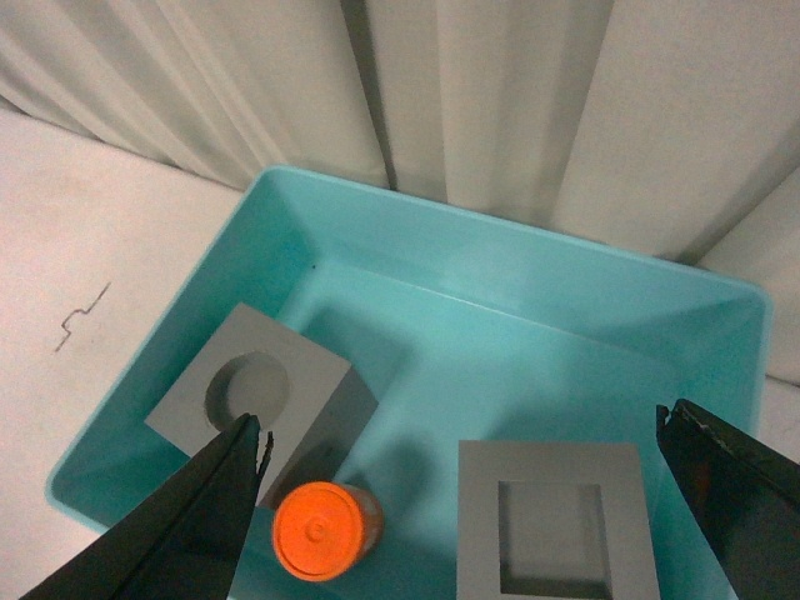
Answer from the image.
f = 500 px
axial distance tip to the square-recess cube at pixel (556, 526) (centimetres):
8.1
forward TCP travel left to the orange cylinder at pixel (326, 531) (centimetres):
8.1
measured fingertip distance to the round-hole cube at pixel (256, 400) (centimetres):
21.8
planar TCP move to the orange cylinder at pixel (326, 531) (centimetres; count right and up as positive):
(-4.5, -15.0)
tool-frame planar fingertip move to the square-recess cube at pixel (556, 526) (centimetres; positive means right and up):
(+6.8, -14.6)
